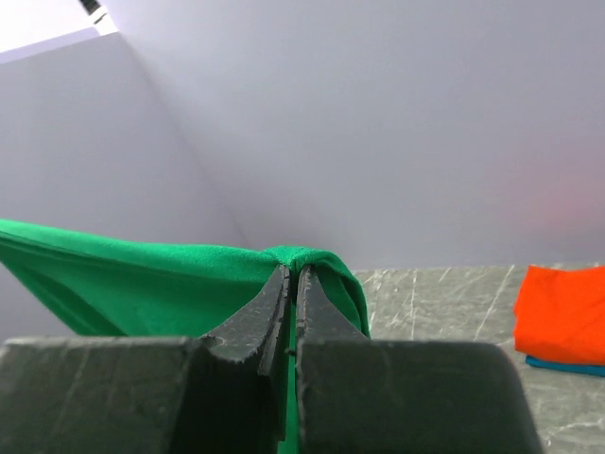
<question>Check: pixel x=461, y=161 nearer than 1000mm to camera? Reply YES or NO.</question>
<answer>YES.</answer>
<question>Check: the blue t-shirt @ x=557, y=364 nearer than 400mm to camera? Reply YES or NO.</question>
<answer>NO.</answer>
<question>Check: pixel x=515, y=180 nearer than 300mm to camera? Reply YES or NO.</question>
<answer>NO.</answer>
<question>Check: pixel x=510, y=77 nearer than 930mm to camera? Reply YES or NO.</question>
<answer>YES.</answer>
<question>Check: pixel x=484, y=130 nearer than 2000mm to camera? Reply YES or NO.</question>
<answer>YES.</answer>
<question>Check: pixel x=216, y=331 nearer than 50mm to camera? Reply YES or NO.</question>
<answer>NO.</answer>
